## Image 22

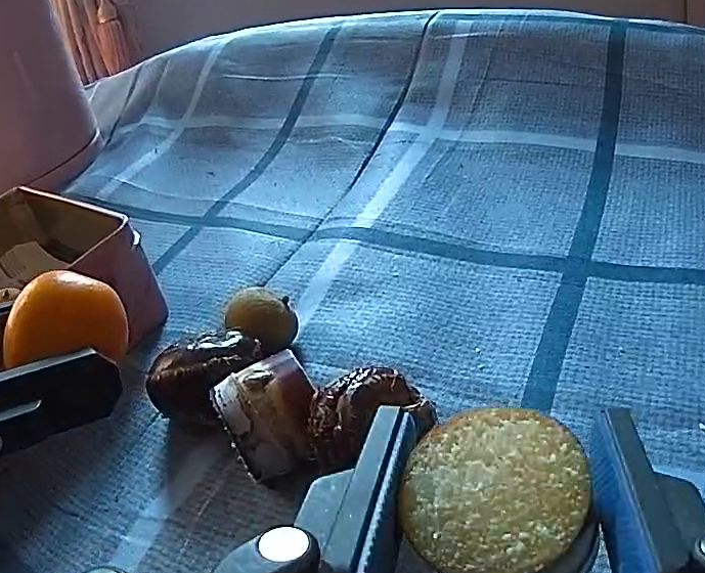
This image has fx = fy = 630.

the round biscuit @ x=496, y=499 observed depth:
95 millimetres
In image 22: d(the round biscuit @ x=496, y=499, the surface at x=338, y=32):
409 millimetres
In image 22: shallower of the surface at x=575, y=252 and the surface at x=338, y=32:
the surface at x=575, y=252
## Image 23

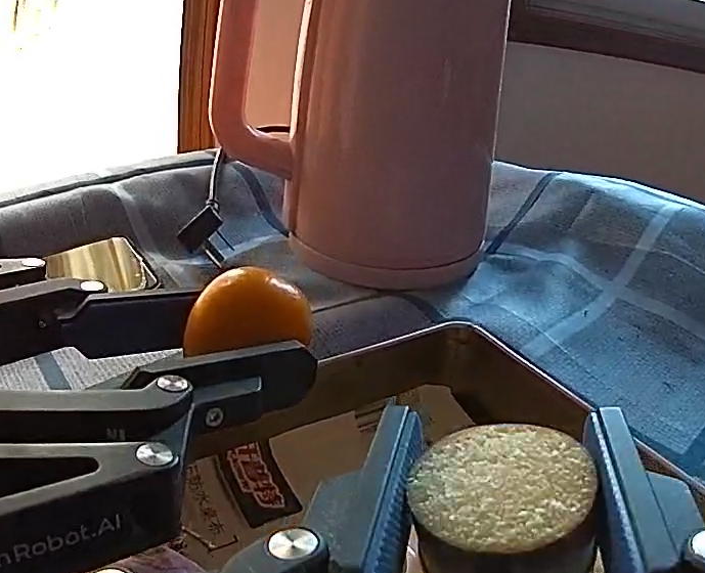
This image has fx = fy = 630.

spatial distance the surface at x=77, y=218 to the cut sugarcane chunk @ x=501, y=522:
385 millimetres
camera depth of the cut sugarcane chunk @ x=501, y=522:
92 millimetres
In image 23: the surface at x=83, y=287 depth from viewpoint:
174 millimetres
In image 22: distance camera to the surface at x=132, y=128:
488 millimetres
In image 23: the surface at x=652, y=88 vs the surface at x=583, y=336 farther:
the surface at x=652, y=88
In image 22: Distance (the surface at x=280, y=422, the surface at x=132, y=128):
388 millimetres
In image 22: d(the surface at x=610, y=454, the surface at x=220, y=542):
126 millimetres
